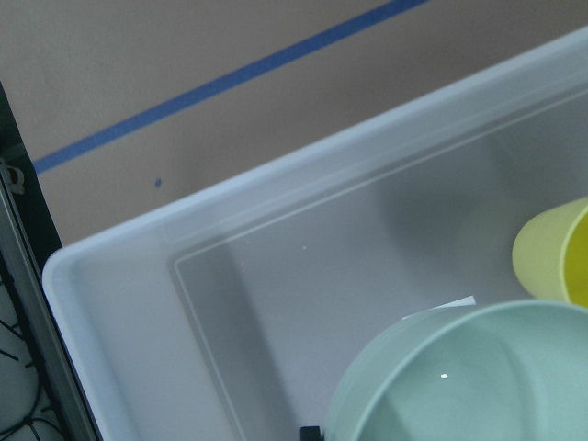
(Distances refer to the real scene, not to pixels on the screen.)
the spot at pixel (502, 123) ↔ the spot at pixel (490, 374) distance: 15.0 centimetres
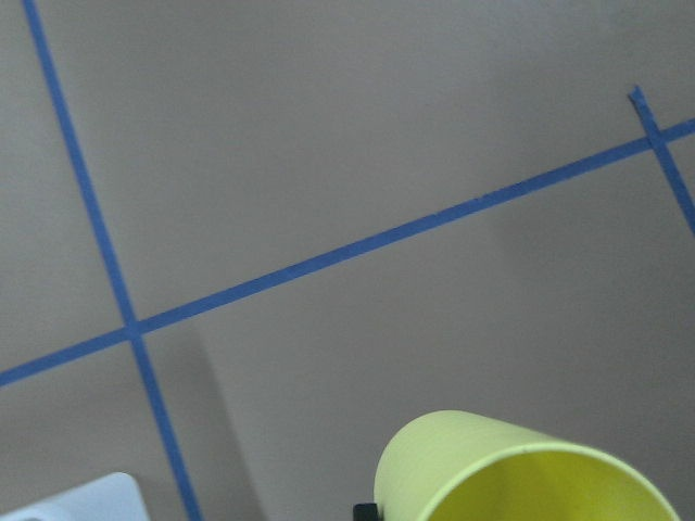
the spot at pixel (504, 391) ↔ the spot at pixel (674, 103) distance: 23.7 centimetres
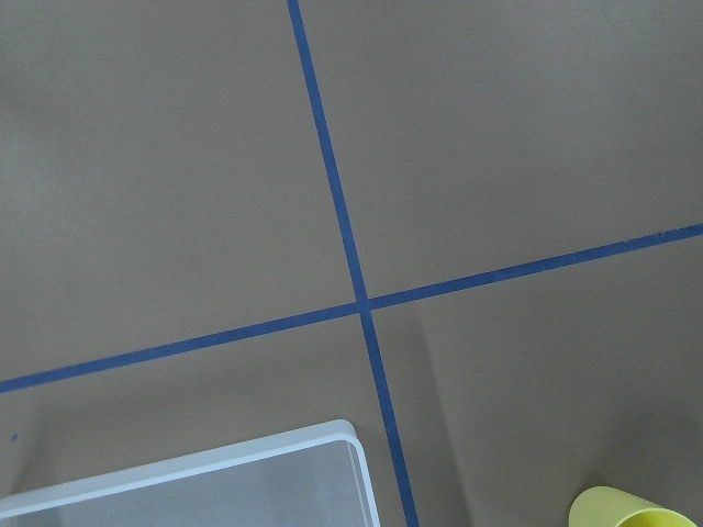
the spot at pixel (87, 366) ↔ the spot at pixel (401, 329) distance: 26.7 centimetres
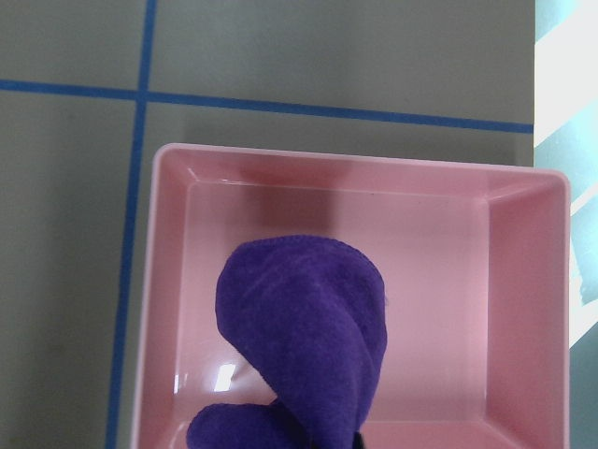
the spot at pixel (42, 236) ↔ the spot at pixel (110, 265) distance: 6.7 centimetres
